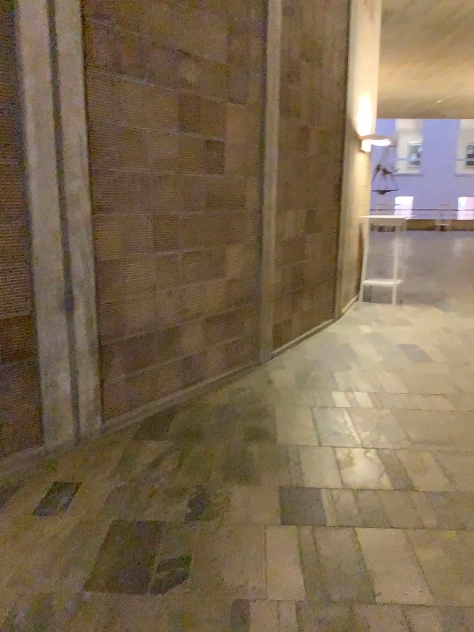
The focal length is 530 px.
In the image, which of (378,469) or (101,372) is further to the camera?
(101,372)

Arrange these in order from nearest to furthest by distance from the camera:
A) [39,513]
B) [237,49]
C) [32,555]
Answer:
[32,555] < [39,513] < [237,49]

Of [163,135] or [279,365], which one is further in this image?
[279,365]

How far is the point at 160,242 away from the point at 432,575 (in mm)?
2367

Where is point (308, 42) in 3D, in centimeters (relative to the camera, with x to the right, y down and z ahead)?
(65, -237, 467)

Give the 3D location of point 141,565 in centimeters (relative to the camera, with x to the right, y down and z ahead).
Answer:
(-38, 101, 207)

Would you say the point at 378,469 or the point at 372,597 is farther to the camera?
the point at 378,469

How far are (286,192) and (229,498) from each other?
2920mm

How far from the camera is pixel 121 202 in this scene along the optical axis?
3102mm

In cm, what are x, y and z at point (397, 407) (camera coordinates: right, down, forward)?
(112, 68, 365)

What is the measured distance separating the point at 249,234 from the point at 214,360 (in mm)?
1048

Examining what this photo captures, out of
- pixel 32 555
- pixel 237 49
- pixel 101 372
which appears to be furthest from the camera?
pixel 237 49

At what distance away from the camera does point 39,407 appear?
286 centimetres

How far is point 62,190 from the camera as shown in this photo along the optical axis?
9.09ft

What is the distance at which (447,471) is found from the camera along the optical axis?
2777 millimetres

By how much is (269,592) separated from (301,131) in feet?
12.6

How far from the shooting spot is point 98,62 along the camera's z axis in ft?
9.33

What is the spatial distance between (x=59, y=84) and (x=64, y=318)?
1.22 metres

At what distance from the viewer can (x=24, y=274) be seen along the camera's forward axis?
2.70 meters

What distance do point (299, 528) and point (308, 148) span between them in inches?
139

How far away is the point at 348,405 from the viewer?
370 centimetres

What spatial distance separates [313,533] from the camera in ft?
7.48

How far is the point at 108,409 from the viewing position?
3240 millimetres
